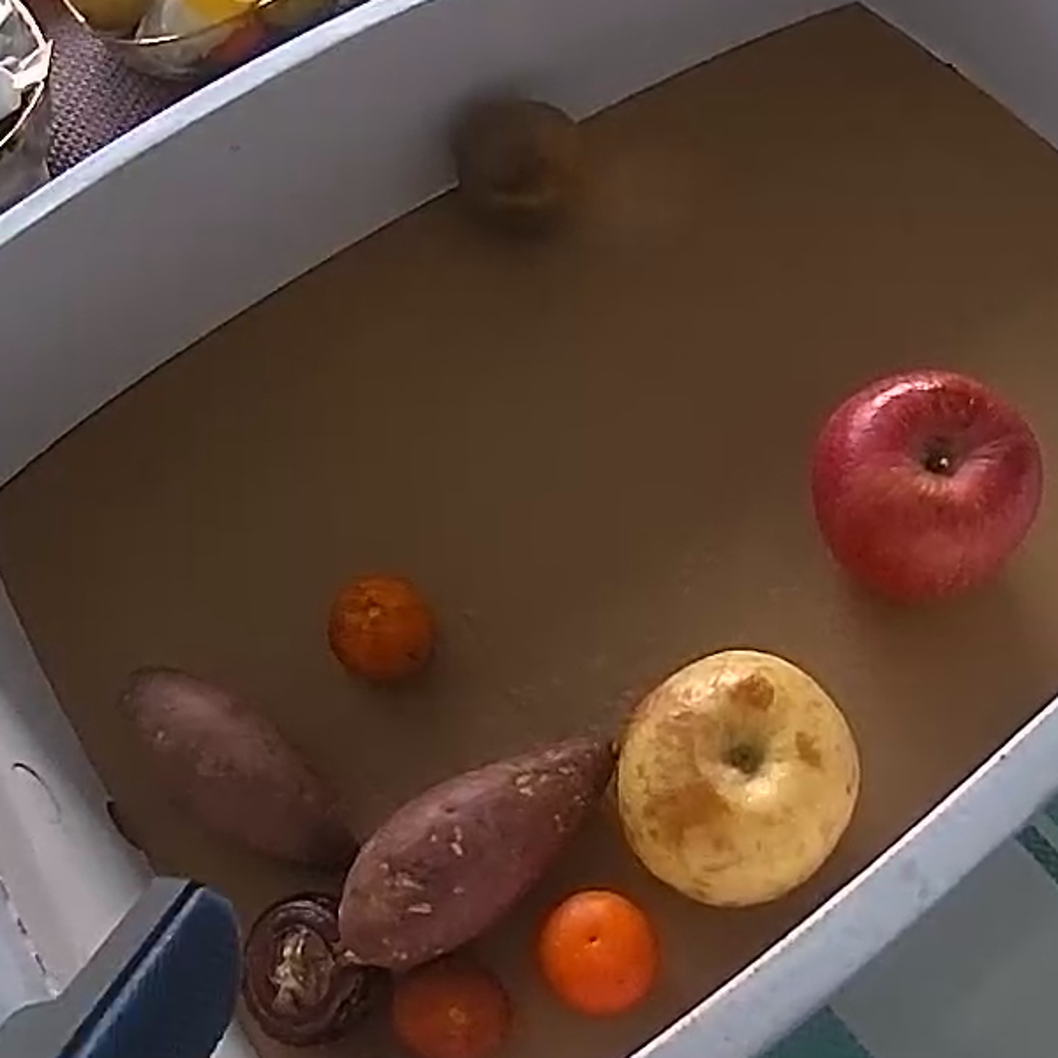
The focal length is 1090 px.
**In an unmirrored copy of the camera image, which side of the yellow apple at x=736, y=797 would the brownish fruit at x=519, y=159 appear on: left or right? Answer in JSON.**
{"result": "left"}

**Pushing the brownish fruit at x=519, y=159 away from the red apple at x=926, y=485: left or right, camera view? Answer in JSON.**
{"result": "left"}

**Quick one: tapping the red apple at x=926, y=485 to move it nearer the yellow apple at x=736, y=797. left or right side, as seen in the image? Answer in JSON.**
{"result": "right"}

